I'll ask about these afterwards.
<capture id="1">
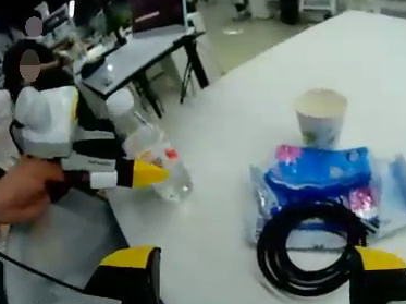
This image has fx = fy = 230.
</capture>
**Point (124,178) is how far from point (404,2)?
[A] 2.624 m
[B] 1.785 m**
A

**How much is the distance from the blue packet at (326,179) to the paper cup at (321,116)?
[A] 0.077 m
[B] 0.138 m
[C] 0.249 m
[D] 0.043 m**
A

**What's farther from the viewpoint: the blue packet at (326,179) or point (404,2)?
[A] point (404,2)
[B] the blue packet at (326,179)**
A

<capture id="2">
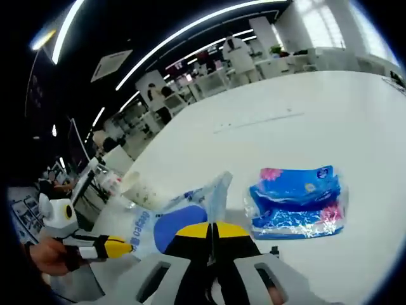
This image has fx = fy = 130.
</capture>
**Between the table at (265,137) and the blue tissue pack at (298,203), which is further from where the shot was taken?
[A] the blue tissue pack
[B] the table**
B

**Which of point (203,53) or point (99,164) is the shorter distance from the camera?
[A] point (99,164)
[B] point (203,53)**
A

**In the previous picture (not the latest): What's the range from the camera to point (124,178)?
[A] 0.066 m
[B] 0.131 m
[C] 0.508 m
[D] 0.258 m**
D

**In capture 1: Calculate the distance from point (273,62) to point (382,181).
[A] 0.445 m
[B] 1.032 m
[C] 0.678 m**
A

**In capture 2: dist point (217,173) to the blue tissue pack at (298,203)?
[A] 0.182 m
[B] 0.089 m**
A

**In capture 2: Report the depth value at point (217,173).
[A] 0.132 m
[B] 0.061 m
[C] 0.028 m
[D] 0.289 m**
D

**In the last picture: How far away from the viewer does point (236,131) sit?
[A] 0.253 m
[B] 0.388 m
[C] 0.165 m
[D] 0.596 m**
B

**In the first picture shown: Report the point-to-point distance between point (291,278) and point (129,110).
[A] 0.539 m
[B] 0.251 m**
B

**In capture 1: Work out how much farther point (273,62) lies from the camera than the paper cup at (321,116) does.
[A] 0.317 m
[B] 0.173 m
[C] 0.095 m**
A

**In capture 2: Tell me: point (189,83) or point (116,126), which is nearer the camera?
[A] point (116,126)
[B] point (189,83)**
B

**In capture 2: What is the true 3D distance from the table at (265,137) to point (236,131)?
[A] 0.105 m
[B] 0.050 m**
A

